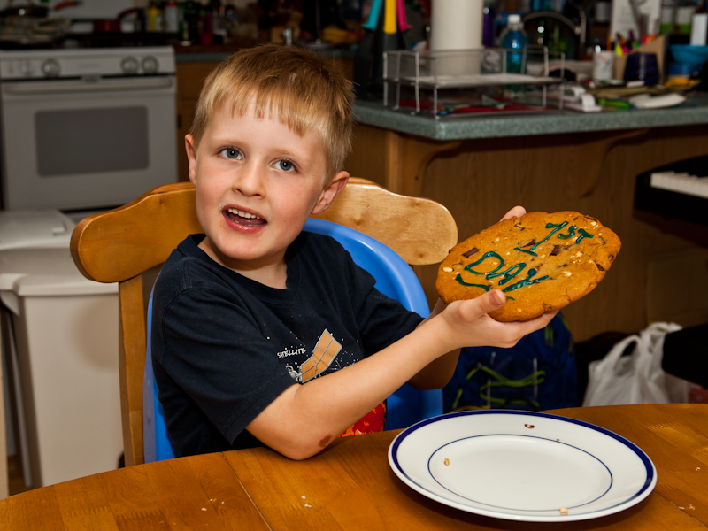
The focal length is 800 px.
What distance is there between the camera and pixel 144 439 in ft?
3.39

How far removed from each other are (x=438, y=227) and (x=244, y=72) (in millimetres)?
403

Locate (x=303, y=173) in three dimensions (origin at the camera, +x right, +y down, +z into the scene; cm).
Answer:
(-6, -11, 94)

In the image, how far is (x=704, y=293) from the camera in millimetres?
2843

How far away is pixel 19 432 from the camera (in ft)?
6.62

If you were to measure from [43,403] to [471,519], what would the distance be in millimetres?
1431

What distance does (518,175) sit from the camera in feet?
7.49

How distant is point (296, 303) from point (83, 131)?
291 centimetres

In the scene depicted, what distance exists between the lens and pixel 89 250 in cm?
99

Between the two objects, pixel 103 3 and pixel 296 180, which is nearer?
pixel 296 180

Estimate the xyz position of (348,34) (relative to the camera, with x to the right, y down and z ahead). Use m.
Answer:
(-0.03, -1.20, 4.16)

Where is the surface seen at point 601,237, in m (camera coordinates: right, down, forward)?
(0.24, -0.03, 0.79)

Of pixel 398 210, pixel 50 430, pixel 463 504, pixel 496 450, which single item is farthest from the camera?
pixel 50 430

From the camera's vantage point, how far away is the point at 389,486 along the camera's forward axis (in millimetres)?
691

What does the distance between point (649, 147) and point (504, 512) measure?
211 cm

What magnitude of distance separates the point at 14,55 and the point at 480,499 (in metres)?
3.34

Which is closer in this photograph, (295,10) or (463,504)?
(463,504)

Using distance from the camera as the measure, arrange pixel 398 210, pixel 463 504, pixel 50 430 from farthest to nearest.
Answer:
pixel 50 430 → pixel 398 210 → pixel 463 504

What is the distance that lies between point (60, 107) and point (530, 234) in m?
3.15

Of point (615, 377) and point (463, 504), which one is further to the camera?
point (615, 377)

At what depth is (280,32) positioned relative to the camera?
4.21 meters

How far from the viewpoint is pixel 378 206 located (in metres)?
1.20

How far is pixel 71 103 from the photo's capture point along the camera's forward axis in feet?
11.7
